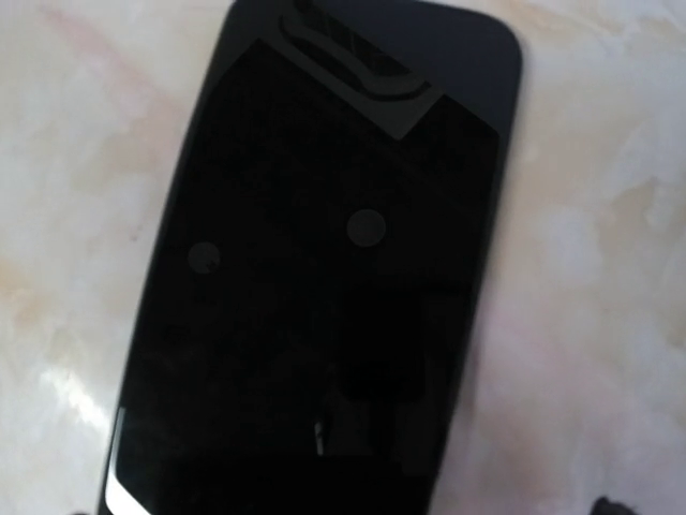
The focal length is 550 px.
the surface at column 243, row 391 to the surface at column 672, row 451 dist: 98 millimeters
range the surface at column 538, row 41 to the surface at column 632, row 194: 43 millimeters
the surface at column 672, row 451 depth (from camera): 109 millimeters
the surface at column 291, row 49 camera range: 126 millimeters
sensor-to-surface at column 485, row 263 distance: 117 millimeters
Euclidean distance the surface at column 291, row 49 to the surface at column 485, row 263: 68 millimeters
